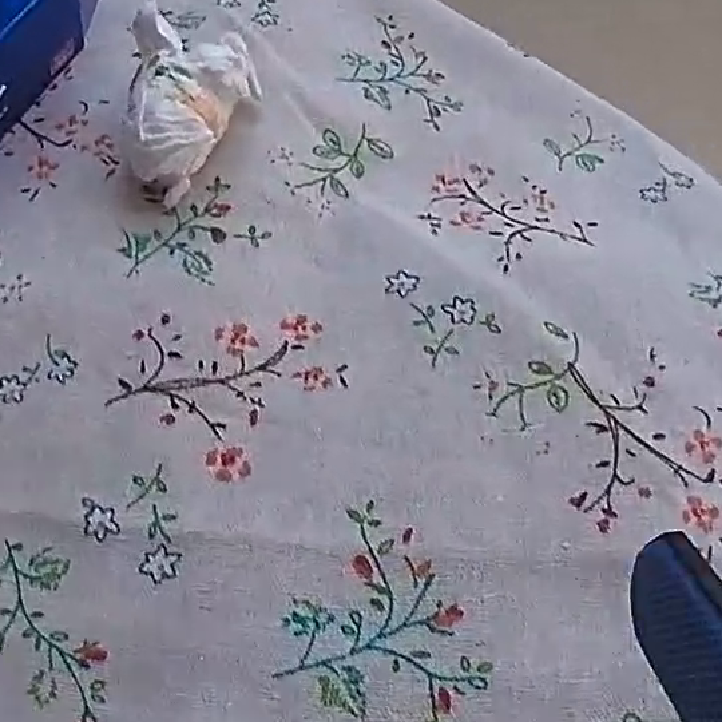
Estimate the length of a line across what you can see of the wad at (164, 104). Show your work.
Actual span ≈ 3.3 cm
Endpoints: (127, 101), (234, 111)
Span in the image = √((234 - 127)² + (111 - 101)²) = 107 px
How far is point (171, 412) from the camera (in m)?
0.20
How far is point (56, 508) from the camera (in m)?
0.19
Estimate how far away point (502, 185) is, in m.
0.26
